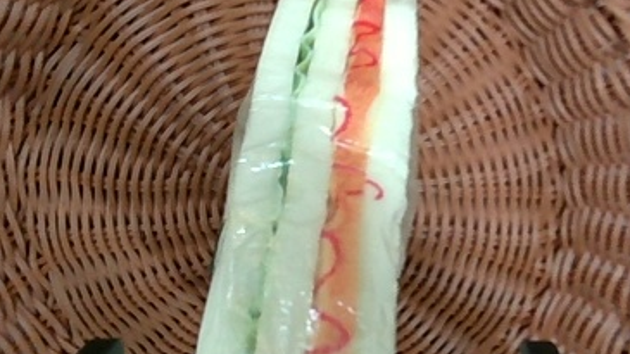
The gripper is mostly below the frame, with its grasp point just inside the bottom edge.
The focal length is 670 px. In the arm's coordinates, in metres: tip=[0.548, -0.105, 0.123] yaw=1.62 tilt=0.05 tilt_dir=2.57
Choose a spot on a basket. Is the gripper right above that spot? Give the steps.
Basket: pixel (26, 128)
Spot straight below the gripper: (327, 351)
Error right in the image ≈ -0.124 m
Error up in the image ≈ 0.044 m
Image right, in the arm's axes = (cos(yaw), sin(yaw)) = (cos(1.62), sin(1.62)) = (-0.049, 0.999)
Image up, in the arm's axes = (-sin(yaw), cos(yaw)) = (-0.999, -0.049)
Move = error right × image right + error up × image up = -0.124 × (-0.049, 0.999) + 0.044 × (-0.999, -0.049) = (-0.038, -0.126) m
New position = tip + move = (0.548, -0.105) + (-0.038, -0.126) = (0.510, -0.231) m
Distance to move = √((-0.038)² + (-0.126)²) = 0.132 m
Lined up (within 0.02 m)? 0.132 ≥ 0.02, so no
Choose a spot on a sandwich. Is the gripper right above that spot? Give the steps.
Sandwich: pixel (313, 221)
Spot straight below the gripper: (327, 351)
Error right in the image ≈ -0.005 m
Error up in the image ≈ 0.028 m
Image right, in the arm's axes = (cos(yaw), sin(yaw)) = (cos(1.62), sin(1.62)) = (-0.049, 0.999)
Image up, in the arm's axes = (-sin(yaw), cos(yaw)) = (-0.999, -0.049)
Move = error right × image right + error up × image up = -0.005 × (-0.049, 0.999) + 0.028 × (-0.999, -0.049) = (-0.028, -0.006) m
New position = tip + move = (0.548, -0.105) + (-0.028, -0.006) = (0.520, -0.111) m
Distance to move = √((-0.028)² + (-0.006)²) = 0.029 m
Lined up (within 0.02 m)? 0.029 ≥ 0.02, so no
